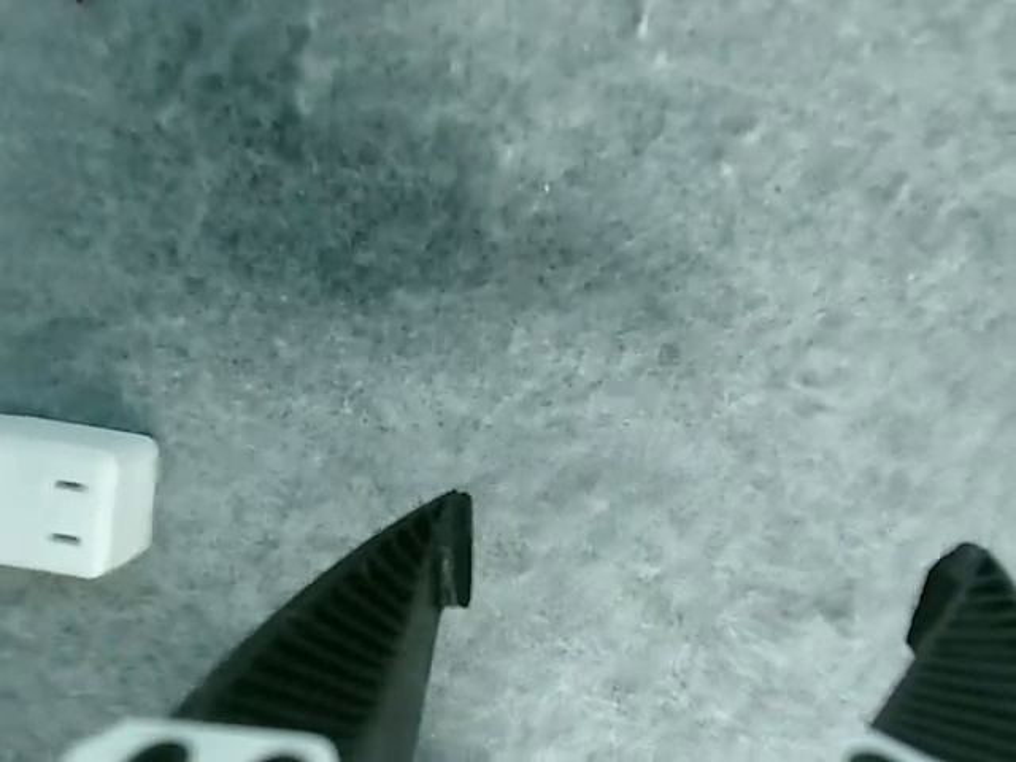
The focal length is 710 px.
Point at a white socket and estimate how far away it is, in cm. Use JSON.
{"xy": [73, 505], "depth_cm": 15.2}
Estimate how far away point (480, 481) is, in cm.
17.3
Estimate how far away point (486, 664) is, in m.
0.179
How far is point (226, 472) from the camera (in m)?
0.172
